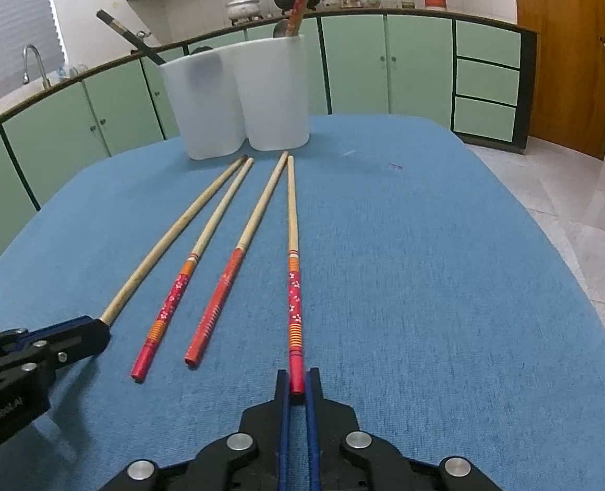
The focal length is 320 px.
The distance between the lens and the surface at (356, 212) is 218 mm.
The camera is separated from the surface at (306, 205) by 232 mm.
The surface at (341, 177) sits 264 mm from the camera.
